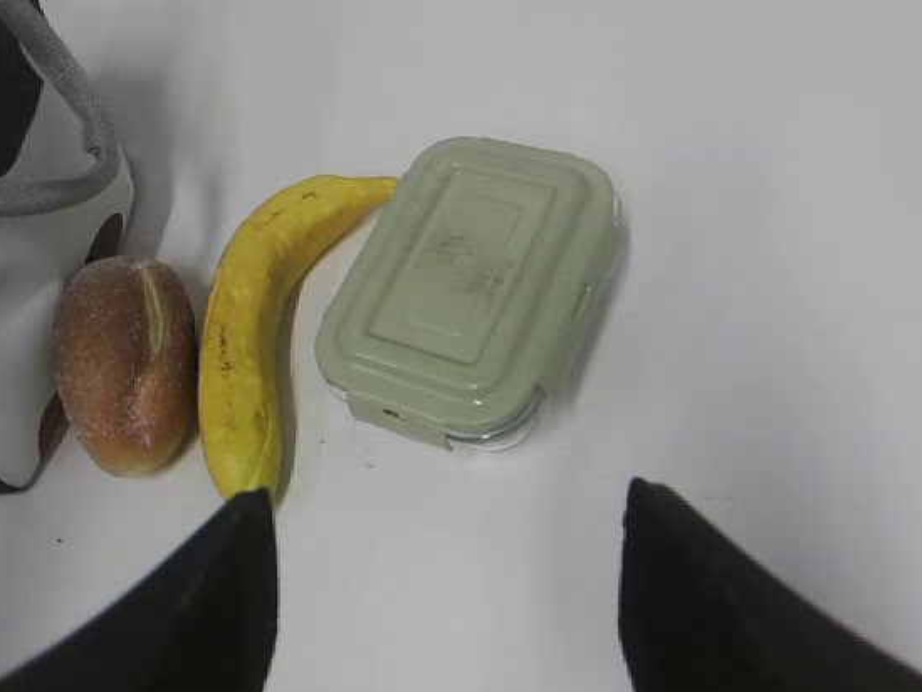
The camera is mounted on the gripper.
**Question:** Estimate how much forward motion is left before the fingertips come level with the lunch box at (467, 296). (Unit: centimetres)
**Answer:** 22.7 cm.

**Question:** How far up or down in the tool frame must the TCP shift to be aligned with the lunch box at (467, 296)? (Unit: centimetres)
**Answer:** Down: 4.0 cm.

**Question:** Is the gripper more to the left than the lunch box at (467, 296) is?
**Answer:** Yes.

